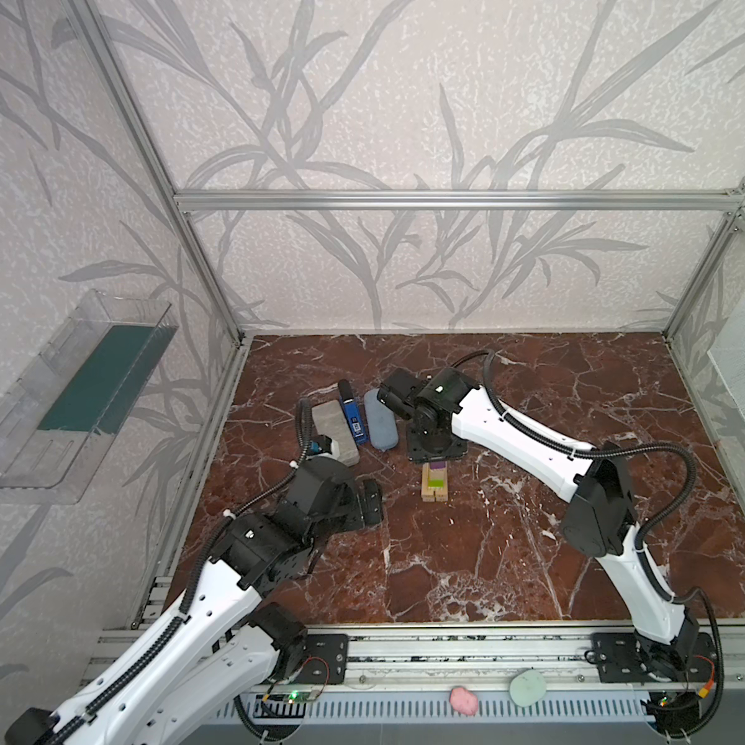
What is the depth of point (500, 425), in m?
0.581
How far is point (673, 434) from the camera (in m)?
1.039
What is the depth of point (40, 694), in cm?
66.5
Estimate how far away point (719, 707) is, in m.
0.705
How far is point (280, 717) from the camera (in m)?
0.719
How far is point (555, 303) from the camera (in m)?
1.225
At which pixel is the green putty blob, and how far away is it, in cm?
(528, 688), 70.5 cm
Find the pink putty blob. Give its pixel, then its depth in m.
(465, 702), 0.694 m
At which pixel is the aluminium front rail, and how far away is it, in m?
(477, 659), 0.766 m
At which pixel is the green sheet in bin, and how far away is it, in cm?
(110, 382), 65.7 cm
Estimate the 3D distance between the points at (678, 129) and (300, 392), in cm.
98.3
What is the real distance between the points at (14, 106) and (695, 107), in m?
1.098
